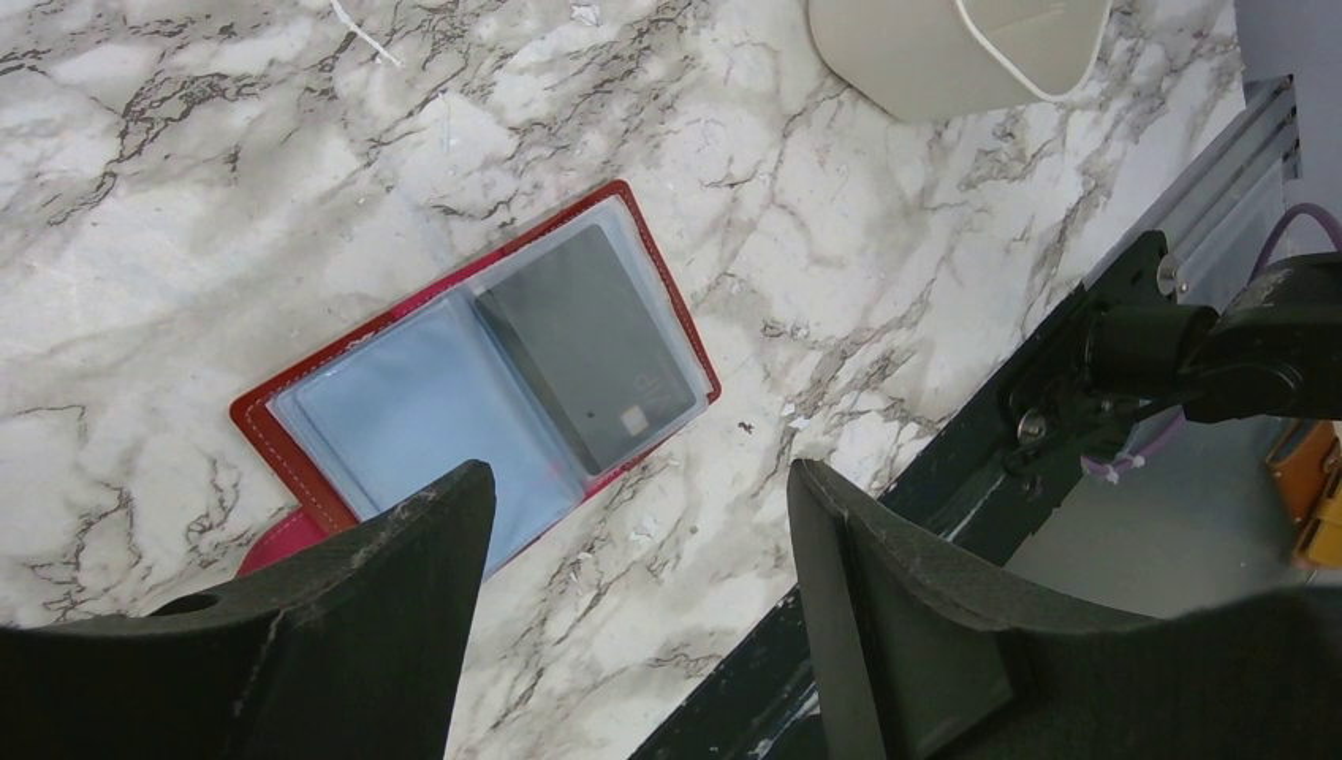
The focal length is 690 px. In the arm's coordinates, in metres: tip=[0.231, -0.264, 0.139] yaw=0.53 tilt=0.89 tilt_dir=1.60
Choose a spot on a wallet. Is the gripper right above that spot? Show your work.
Wallet: at (534, 371)
Where the gripper would land: (491, 407)
Gap right in the picture ≈ 0.017 m
Gap up in the picture ≈ 0.012 m
Picture right, in the arm's axes = (cos(yaw), sin(yaw)) = (cos(0.53), sin(0.53)) = (0.863, 0.506)
Picture up, in the arm's axes = (-sin(yaw), cos(yaw)) = (-0.506, 0.863)
Move = gap right × picture right + gap up × picture up = 0.017 × (0.863, 0.506) + 0.012 × (-0.506, 0.863) = (0.009, 0.019) m
Target = tip + move = (0.231, -0.264) + (0.009, 0.019) = (0.240, -0.245) m
Length of the move = √(0.009² + 0.019²) = 0.021 m
Lined up (within 0.02 m)? 0.021 ≥ 0.02, so no
